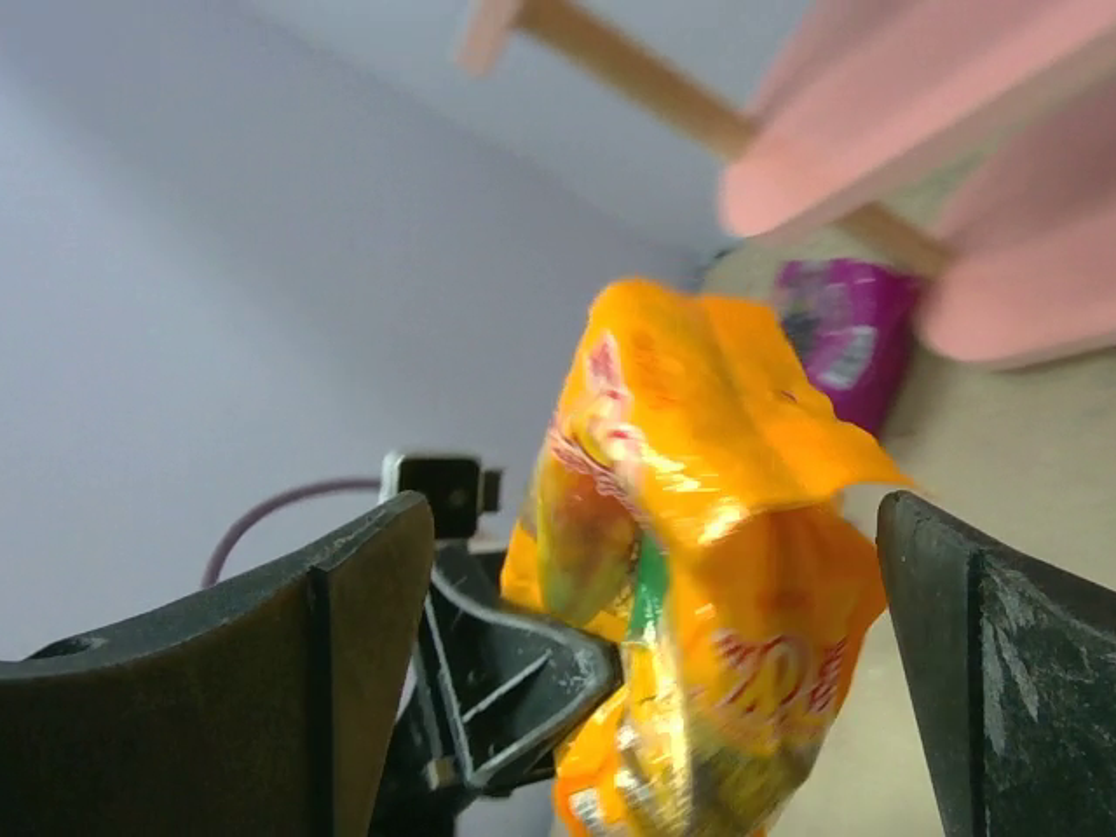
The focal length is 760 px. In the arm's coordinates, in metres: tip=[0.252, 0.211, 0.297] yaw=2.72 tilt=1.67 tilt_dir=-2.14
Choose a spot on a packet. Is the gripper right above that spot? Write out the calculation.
Packet: at (687, 550)
Going straight down, the gripper lands at: (773, 558)
Gap right in the picture ≈ -0.013 m
Gap up in the picture ≈ 0.006 m
Picture right, in the arm's axes = (cos(yaw), sin(yaw)) = (cos(2.72), sin(2.72)) = (-0.912, 0.409)
Picture up, in the arm's axes = (-sin(yaw), cos(yaw)) = (-0.409, -0.912)
Move = gap right × picture right + gap up × picture up = -0.013 × (-0.912, 0.409) + 0.006 × (-0.409, -0.912) = (0.009, -0.011) m
New position = tip + move = (0.252, 0.211) + (0.009, -0.011) = (0.261, 0.200) m
Distance to move = √(0.009² + (-0.011)²) = 0.014 m
Lined up (within 0.02 m)? 0.014 < 0.02, so yes
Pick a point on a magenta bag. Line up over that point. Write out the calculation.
Magenta bag: at (846, 300)
Going straight down, the gripper lands at: (773, 558)
Gap right in the picture ≈ -0.078 m, ignoring height (the point only appears right of the landing spot because of the viewpoint)
Gap up in the picture ≈ 0.366 m
Picture right, in the arm's axes = (cos(yaw), sin(yaw)) = (cos(2.72), sin(2.72)) = (-0.912, 0.409)
Picture up, in the arm's axes = (-sin(yaw), cos(yaw)) = (-0.409, -0.912)
Move = gap right × picture right + gap up × picture up = -0.078 × (-0.912, 0.409) + 0.366 × (-0.409, -0.912) = (-0.079, -0.366) m
New position = tip + move = (0.252, 0.211) + (-0.079, -0.366) = (0.173, -0.155) m
Distance to move = √((-0.079)² + (-0.366)²) = 0.374 m
Lined up before the move (within 0.02 m)? 0.374 ≥ 0.02, so no
